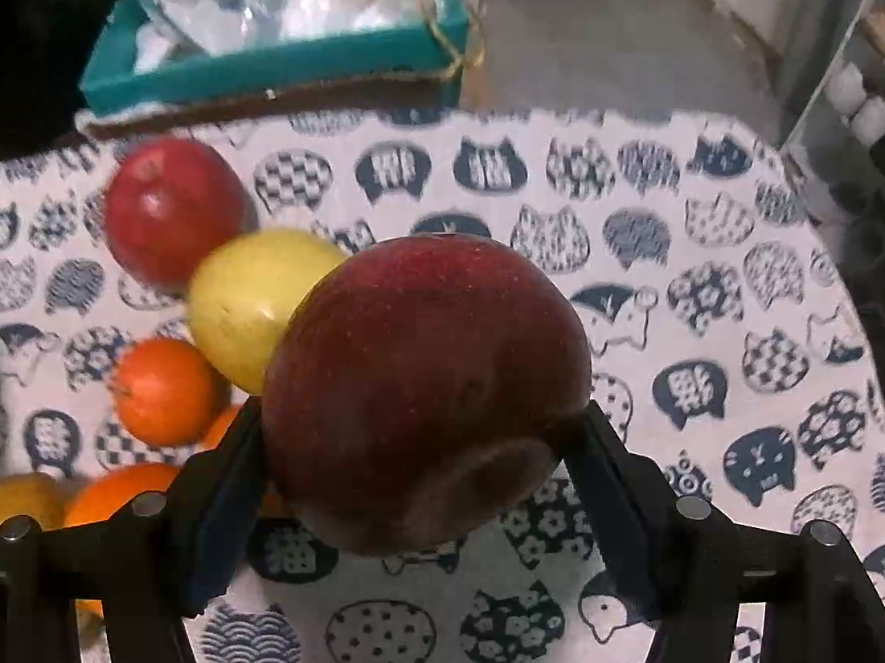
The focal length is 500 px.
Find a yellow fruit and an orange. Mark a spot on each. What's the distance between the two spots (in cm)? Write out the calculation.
Yellow fruit: pixel (243, 296), depth ≈ 16.7 cm
Orange: pixel (167, 390), depth ≈ 16.9 cm
Gap across the image ≈ 5.0 cm
Depth gap = 16.9 − 16.7 = 0.2 cm
Total distance = √(gap across the image² + depth gap²) = √(5.0² + 0.2²) = 5.0 cm
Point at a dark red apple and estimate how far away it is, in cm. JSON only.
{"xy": [417, 383], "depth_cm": 8.4}
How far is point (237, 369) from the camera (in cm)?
17.1
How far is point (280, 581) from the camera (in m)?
0.166
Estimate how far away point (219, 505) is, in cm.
7.6
